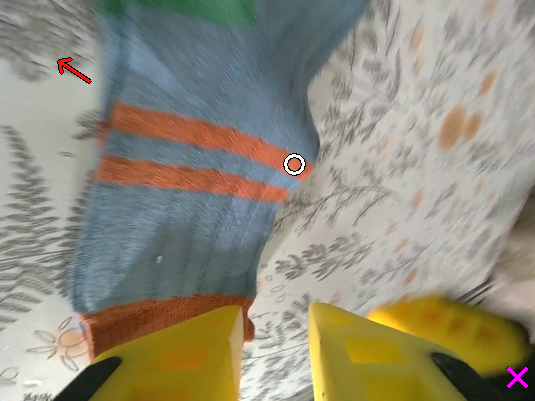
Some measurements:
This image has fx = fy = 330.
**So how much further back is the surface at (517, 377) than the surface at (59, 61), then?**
Just about 4.2 cm.

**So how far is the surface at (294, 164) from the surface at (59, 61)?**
Just about 9.8 cm.

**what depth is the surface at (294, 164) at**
15.4 cm.

